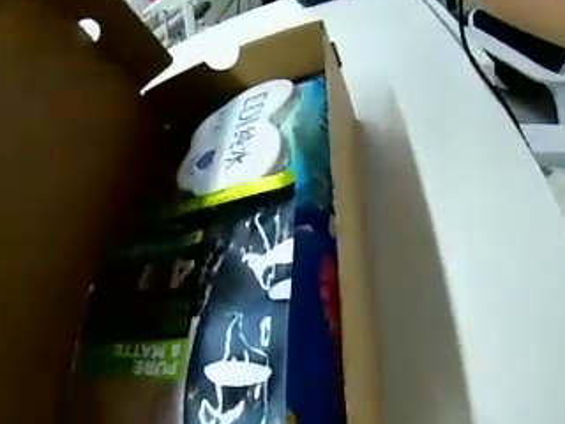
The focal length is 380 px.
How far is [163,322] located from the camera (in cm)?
15.3

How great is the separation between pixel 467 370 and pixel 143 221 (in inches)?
7.58

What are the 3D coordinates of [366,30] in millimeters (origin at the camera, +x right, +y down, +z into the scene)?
(90, -230, 419)

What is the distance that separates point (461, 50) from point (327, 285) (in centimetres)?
30.4

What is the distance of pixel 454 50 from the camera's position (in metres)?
0.326

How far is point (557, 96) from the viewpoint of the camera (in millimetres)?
493

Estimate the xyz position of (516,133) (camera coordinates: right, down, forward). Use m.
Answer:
(0.163, -0.066, 0.228)

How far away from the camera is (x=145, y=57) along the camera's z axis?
0.252 meters

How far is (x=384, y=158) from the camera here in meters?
0.257

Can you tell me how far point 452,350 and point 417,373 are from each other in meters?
0.021

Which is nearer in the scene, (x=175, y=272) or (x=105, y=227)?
(x=175, y=272)

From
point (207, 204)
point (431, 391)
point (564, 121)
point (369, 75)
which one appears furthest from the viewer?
point (564, 121)

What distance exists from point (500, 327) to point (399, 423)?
0.069m

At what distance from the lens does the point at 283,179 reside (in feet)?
0.580

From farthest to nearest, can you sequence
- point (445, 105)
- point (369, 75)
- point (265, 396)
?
point (369, 75) → point (445, 105) → point (265, 396)

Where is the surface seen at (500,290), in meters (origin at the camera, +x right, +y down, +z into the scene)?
(0.111, 0.037, 0.164)

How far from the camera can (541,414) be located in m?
0.117

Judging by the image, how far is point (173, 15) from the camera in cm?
225.6

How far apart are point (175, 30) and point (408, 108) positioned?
2489mm

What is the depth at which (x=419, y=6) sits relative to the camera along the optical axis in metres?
0.434

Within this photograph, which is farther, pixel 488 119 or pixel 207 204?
pixel 488 119

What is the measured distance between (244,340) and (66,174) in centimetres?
15.2

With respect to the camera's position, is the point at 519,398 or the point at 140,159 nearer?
the point at 519,398
